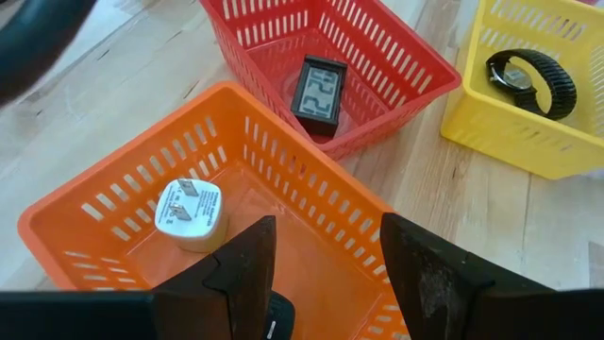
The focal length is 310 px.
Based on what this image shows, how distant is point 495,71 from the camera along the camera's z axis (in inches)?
10.21

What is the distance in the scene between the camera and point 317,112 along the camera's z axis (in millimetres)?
220

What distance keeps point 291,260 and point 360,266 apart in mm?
41

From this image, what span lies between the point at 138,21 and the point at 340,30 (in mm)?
178

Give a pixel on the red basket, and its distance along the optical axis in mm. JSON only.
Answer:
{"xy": [396, 57], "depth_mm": 217}

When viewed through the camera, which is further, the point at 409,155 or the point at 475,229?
the point at 409,155

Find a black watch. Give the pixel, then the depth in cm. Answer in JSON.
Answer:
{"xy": [530, 81], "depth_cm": 25.8}

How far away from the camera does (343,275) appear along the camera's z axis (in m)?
0.18

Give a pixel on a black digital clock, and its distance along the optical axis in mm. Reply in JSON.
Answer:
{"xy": [318, 93], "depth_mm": 227}

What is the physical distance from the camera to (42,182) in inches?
7.45

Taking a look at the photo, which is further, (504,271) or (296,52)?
(296,52)

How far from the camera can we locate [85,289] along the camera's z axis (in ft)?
0.39

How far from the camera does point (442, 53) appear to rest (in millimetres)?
287

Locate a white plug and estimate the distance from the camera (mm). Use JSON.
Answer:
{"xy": [190, 214], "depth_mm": 152}

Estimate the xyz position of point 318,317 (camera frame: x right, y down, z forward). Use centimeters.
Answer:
(0.8, 8.0, 16.7)

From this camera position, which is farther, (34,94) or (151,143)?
(34,94)

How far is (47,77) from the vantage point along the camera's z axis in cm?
22.8

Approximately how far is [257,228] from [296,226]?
10.2 centimetres

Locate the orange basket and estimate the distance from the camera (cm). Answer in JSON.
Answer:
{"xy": [114, 202], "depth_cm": 14.7}

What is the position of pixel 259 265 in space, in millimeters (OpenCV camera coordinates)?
(-11, 23, 77)

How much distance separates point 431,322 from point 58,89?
27.9 centimetres

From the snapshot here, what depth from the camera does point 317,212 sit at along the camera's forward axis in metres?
0.18
